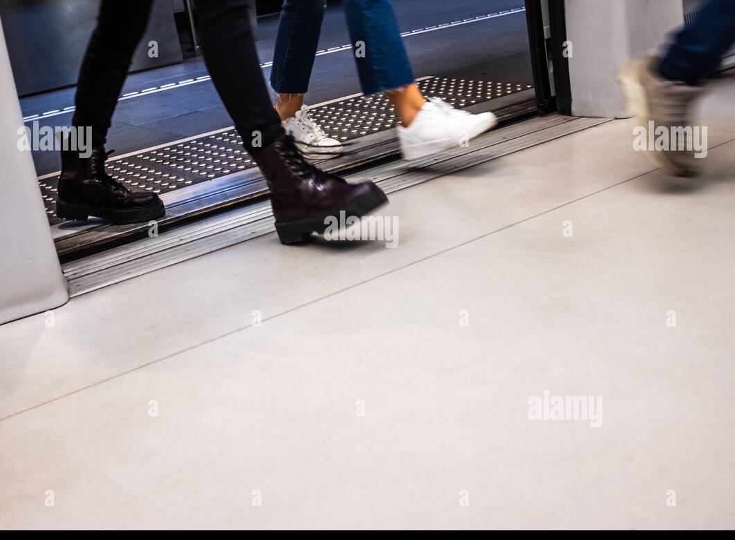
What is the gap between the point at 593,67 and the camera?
7.58ft

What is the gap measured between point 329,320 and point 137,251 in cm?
55

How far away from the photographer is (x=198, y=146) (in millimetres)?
2490

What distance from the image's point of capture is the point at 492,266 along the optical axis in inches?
59.7

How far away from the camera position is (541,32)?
7.85ft

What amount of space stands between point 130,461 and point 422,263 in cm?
65

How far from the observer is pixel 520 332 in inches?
50.5

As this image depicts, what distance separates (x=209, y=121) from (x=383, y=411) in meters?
1.86

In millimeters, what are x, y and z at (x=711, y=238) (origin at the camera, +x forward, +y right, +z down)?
(1518, 572, -52)

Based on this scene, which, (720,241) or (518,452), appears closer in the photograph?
(518,452)

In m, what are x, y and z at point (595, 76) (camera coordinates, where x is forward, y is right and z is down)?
(2.31, 0.58, -0.49)

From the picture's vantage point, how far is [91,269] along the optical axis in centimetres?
171

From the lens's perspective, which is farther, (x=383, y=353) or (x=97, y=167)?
(x=97, y=167)

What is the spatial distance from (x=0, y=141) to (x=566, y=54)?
1464 millimetres

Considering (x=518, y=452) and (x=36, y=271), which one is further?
(x=36, y=271)

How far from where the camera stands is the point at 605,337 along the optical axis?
124 cm

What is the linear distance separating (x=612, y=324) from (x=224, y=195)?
1.00m

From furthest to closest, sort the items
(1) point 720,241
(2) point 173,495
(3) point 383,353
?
(1) point 720,241
(3) point 383,353
(2) point 173,495

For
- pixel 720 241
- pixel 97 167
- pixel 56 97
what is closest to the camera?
pixel 720 241

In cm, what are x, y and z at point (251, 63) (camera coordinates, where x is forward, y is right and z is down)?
(155, -20, -35)

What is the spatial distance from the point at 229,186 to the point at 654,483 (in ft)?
4.41

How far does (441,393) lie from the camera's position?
115cm

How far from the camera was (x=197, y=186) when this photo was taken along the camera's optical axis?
2.09 m
